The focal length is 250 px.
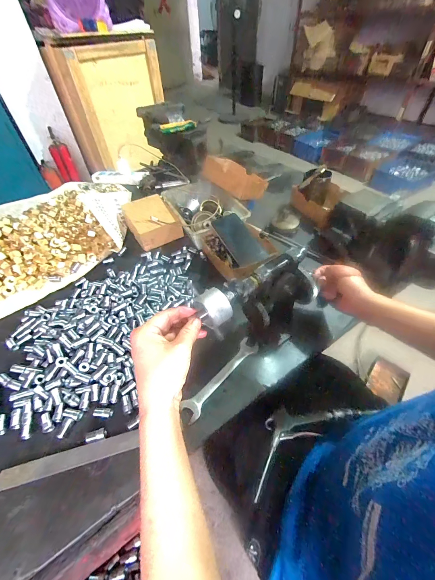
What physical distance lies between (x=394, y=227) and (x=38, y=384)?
72.0cm

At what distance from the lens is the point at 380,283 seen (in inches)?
23.77

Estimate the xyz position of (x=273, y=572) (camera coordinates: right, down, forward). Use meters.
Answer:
(0.083, 0.415, 0.370)

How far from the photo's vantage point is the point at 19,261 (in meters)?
0.612

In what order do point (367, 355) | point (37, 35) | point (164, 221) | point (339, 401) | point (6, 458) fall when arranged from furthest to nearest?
1. point (37, 35)
2. point (367, 355)
3. point (164, 221)
4. point (339, 401)
5. point (6, 458)

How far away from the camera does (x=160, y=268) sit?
2.011ft

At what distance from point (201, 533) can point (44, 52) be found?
2.526 m

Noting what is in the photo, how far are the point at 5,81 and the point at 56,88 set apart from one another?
0.360 metres

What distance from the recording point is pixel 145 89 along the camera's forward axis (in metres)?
1.788

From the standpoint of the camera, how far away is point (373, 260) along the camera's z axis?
586mm

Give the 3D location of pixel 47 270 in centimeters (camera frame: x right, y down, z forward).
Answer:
(-41.7, -4.9, 61.6)

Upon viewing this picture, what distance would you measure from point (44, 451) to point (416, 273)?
753 millimetres

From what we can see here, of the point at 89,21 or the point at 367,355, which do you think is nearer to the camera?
the point at 367,355

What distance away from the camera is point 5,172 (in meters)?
1.717

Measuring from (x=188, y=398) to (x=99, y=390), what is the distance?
0.482 ft

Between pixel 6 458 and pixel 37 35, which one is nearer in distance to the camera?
pixel 6 458

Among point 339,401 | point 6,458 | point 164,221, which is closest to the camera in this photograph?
point 6,458

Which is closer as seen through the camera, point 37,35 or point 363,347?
point 363,347

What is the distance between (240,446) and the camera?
48.0cm

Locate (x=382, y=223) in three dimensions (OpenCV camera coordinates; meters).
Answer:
(0.345, -0.139, 0.526)

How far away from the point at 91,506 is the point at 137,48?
2276 millimetres

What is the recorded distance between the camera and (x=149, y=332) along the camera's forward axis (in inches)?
10.83

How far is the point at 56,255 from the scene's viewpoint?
2.089 feet
